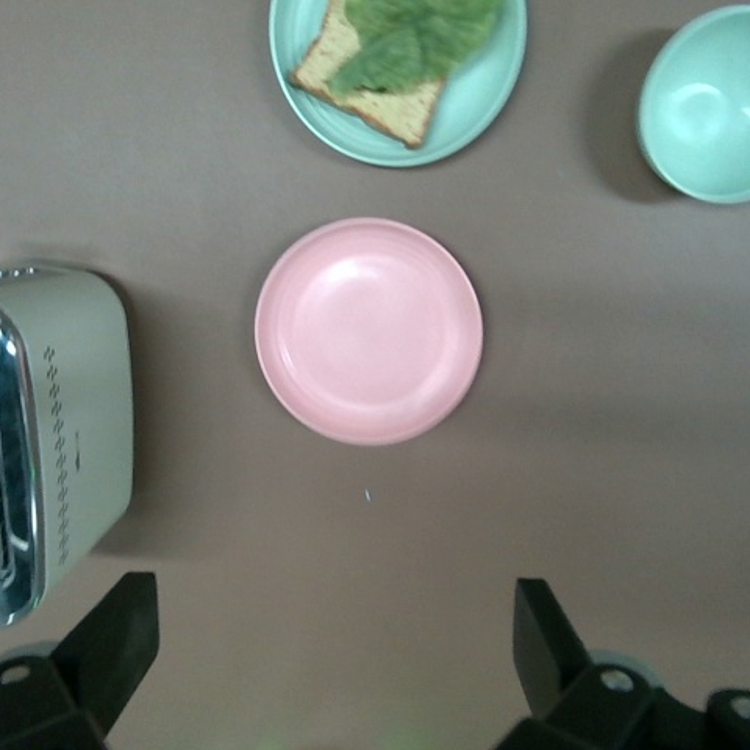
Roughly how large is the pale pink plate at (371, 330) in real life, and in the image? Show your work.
Real size ≈ 20.4 cm
Edges: (265, 280), (472, 383)
Apparent size = √((472 - 265)² + (383 - 280)²) = 231 px
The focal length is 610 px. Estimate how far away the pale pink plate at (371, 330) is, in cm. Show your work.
Distance = focal length × real size / apparent size = 610 × 20.4 / 231 = 53.9 cm
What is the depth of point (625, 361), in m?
0.548
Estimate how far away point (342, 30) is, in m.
0.469
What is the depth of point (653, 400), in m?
0.556
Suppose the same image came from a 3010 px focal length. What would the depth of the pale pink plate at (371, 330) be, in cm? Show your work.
Distance = focal length × real size / apparent size = 3010 × 20.4 / 231 = 265.8 cm
